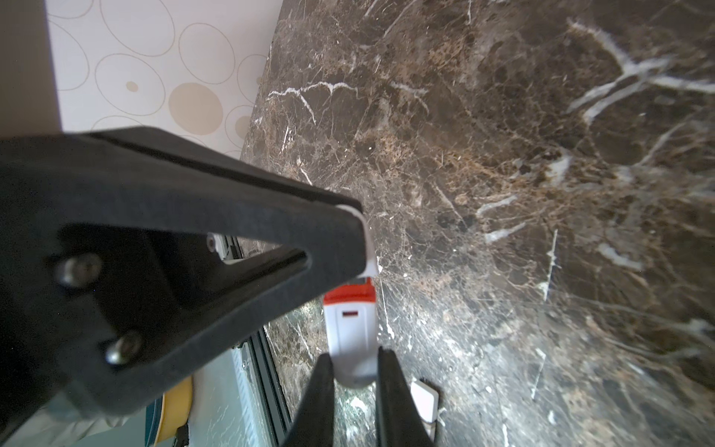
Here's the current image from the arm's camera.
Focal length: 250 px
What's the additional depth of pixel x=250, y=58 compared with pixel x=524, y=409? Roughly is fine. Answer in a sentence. Pixel x=250, y=58 sits deeper in the scene than pixel x=524, y=409, by 44 centimetres.
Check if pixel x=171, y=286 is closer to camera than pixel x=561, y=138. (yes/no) yes
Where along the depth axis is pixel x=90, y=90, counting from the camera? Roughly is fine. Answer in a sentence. The range from the camera to pixel x=90, y=90 is 47 centimetres.
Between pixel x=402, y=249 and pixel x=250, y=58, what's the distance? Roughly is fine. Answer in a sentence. The distance of pixel x=402, y=249 from pixel x=250, y=58 is about 60 centimetres.
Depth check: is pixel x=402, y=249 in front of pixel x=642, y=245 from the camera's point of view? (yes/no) no
